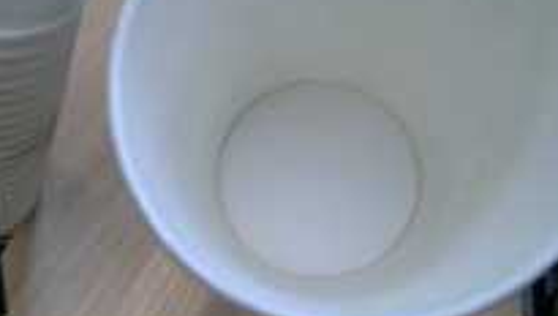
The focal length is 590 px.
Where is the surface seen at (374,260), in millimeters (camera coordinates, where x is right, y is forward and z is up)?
(23, 146, -25)

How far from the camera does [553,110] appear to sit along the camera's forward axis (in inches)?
3.96

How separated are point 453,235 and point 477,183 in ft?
0.037

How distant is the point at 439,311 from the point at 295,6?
0.236 feet

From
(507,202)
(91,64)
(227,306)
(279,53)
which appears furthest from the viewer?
(91,64)

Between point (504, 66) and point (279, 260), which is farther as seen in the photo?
point (279, 260)

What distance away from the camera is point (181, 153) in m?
0.118

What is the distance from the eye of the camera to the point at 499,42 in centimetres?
11.0

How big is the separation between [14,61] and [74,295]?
100 mm

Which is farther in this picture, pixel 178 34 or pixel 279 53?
pixel 279 53

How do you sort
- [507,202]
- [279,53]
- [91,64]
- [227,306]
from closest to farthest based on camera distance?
[507,202], [279,53], [227,306], [91,64]

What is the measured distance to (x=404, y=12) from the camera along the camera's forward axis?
123 mm

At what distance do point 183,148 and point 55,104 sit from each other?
108 millimetres

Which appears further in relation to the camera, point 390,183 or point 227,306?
point 227,306

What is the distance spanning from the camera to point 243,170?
0.150 meters

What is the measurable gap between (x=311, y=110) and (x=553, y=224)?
0.073m

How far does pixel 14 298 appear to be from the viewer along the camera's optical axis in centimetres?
21.5

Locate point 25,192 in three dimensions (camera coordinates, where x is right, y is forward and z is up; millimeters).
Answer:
(-101, 227, -13)

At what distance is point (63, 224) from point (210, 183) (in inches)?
5.16

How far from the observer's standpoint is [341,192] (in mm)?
148

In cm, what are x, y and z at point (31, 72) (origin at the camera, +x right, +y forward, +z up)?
(-7.8, 18.0, 2.7)

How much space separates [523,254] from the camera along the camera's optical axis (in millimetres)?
86

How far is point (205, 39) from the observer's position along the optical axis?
0.114 metres
